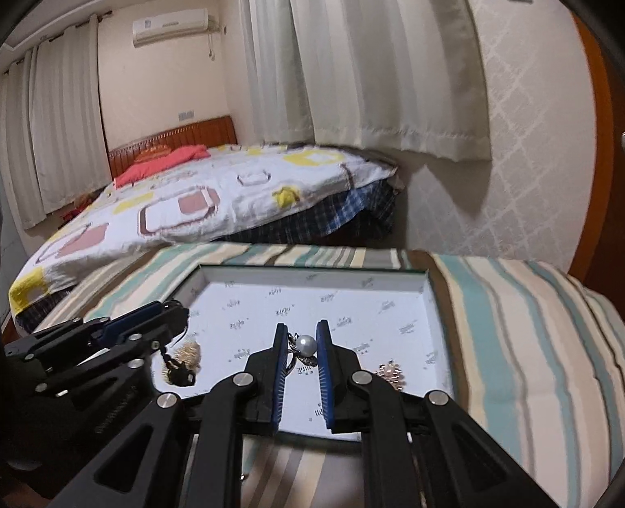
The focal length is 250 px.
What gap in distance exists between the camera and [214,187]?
77.6 cm

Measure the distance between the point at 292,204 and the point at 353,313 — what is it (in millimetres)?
520

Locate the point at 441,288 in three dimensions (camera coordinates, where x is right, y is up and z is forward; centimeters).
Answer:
(17.3, -4.4, 30.0)

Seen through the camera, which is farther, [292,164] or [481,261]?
[292,164]

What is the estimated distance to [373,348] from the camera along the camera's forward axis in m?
0.239

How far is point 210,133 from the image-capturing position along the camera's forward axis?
2.283 meters

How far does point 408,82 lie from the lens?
2.074ft

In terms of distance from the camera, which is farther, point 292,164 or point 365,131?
point 292,164

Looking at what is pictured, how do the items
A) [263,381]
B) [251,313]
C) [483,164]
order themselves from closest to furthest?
[263,381] → [251,313] → [483,164]

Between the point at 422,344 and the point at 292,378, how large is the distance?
0.456 feet

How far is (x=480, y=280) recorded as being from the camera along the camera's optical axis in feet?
1.015

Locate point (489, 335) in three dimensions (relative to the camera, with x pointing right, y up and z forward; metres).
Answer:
(0.206, -0.089, 0.224)

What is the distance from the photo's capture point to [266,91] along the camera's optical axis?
126.4 centimetres

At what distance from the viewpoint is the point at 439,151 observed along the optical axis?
63.7cm

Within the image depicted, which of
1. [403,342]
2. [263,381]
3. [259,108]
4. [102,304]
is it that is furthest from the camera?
[259,108]

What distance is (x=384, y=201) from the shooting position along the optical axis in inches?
37.90

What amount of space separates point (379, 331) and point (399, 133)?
0.764 metres

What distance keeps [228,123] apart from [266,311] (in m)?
2.683

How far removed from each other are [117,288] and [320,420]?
44.6cm

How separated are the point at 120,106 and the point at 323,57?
2.231 m

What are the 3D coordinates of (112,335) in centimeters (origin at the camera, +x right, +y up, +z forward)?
(-12.1, -4.7, 10.9)

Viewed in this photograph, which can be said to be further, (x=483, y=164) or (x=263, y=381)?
(x=483, y=164)

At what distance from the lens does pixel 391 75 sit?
26.22 inches
